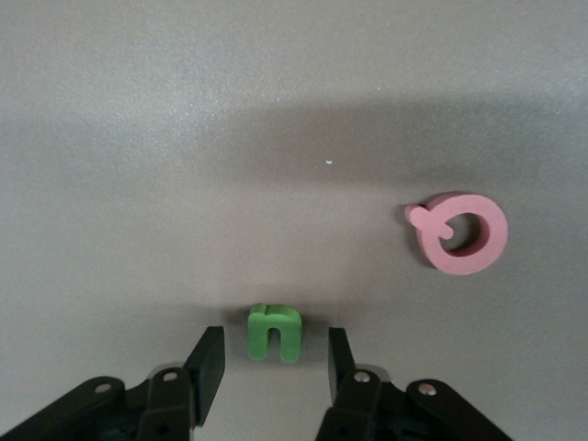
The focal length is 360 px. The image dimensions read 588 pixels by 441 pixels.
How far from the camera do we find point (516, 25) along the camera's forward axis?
123mm

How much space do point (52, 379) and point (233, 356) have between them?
0.096 m

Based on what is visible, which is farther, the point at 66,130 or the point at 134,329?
the point at 134,329

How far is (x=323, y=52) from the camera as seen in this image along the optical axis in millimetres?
130

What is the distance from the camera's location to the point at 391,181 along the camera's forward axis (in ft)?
0.461

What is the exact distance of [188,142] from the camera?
142 mm

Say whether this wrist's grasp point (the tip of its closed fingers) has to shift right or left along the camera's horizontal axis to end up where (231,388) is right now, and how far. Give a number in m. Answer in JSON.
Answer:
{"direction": "left", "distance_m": 0.022}

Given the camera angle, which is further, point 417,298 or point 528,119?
point 417,298

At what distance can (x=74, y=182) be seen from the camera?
149 millimetres

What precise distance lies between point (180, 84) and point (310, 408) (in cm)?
15.7

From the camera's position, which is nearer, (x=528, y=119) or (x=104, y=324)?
(x=528, y=119)

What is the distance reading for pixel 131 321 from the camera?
0.166 meters

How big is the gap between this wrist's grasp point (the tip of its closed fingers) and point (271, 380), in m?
0.014

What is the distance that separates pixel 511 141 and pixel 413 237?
0.167 ft

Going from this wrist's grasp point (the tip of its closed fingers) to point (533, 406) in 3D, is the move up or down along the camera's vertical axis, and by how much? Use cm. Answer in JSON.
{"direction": "down", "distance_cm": 2.2}

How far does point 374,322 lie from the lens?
15.8 cm

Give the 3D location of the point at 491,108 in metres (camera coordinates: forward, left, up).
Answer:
(0.131, -0.072, 0.043)

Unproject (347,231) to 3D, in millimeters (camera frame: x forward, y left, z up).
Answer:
(147, -21, -3)

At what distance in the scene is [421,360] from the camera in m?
0.161

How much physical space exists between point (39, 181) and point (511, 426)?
0.791ft

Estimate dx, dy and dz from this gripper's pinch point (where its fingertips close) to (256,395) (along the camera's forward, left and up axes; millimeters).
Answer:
(8, 9, -21)

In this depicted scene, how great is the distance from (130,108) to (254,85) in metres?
0.051

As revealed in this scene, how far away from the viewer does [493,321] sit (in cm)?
15.4

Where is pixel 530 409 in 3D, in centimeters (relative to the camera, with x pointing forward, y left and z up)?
(16.4, -10.9, -8.6)

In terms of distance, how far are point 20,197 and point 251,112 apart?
0.108m
